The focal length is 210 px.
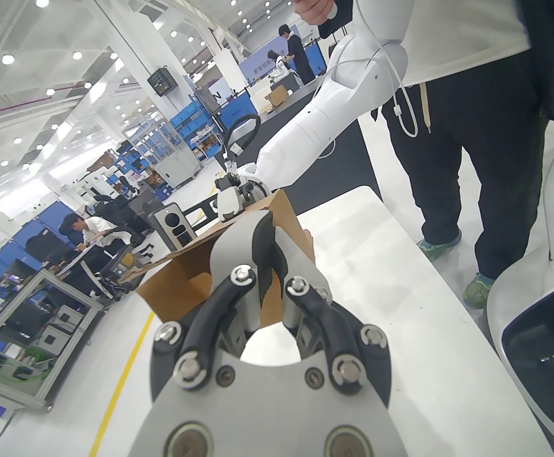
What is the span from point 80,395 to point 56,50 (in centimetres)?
702.9

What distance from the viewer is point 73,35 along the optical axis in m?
4.20

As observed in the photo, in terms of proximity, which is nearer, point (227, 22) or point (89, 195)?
point (89, 195)

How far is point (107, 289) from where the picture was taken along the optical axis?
2.55 meters

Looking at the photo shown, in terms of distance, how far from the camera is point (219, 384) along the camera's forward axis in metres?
0.06

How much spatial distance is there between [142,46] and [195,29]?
1865 millimetres

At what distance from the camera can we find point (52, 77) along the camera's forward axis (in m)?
4.41

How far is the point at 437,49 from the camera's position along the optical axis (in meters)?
0.38

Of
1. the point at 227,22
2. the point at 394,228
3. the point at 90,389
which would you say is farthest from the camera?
the point at 227,22

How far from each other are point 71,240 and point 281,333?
3664mm

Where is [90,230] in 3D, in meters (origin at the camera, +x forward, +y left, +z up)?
(2.677, 2.561, -0.031)

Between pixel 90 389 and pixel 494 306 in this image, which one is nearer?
pixel 494 306

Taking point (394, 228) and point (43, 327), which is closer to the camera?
point (394, 228)

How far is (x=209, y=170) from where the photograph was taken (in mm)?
5542

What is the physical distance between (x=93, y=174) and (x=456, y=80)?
516.5 centimetres

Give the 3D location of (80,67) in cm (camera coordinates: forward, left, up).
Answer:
(479.4, 510.3, 420.5)

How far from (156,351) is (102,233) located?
136.19 inches

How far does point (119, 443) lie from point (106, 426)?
25.7 centimetres

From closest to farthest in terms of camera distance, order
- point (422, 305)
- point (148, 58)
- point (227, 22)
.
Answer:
point (422, 305)
point (148, 58)
point (227, 22)

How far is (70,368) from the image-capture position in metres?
2.00

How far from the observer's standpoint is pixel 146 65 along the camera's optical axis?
5.00 metres

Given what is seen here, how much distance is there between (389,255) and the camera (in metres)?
0.43

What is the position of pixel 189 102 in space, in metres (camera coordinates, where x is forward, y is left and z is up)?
(5.681, 2.453, 3.533)
